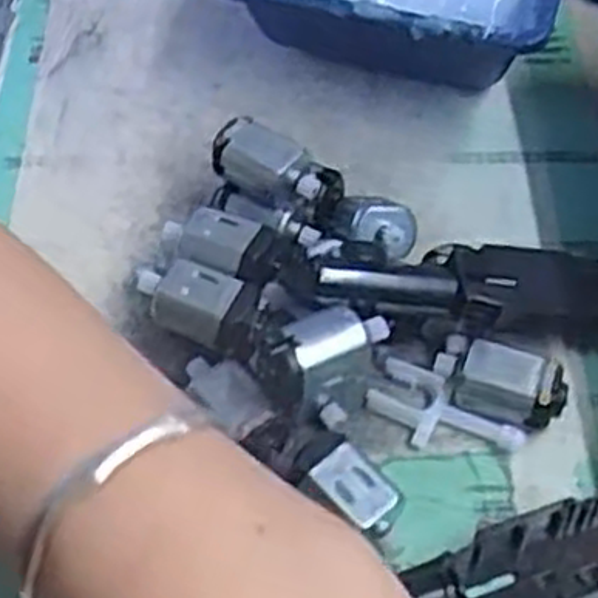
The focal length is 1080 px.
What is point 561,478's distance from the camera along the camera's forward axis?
0.285 metres

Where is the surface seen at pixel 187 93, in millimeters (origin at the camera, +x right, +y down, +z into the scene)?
(-39, -73, 376)

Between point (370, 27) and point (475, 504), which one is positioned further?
point (370, 27)

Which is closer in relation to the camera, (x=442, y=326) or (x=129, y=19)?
(x=442, y=326)

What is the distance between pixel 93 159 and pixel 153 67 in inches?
2.13

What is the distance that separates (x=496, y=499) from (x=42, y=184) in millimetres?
174

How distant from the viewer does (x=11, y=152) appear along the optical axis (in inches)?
14.01

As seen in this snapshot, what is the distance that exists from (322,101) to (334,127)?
0.040 ft

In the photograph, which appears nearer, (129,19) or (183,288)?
(183,288)

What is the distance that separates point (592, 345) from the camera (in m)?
0.305

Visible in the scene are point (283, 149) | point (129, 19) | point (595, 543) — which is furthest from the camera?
point (129, 19)

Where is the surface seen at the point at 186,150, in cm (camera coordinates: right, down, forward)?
(-3.8, -5.0, 36.1)

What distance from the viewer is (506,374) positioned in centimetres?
28.9

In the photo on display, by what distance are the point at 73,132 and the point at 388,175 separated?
10.8 centimetres

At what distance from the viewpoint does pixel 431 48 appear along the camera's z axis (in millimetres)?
347

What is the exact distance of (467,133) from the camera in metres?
0.364

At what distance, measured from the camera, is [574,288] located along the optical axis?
29.7 centimetres

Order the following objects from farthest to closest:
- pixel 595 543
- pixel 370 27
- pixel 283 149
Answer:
pixel 370 27 > pixel 283 149 > pixel 595 543

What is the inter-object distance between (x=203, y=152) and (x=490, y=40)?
3.92 inches

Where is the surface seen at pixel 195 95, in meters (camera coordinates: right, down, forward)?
(-0.037, -0.072, 0.376)

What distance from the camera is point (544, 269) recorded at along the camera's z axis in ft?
0.988

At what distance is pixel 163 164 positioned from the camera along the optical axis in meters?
0.356

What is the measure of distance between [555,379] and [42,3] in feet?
0.807
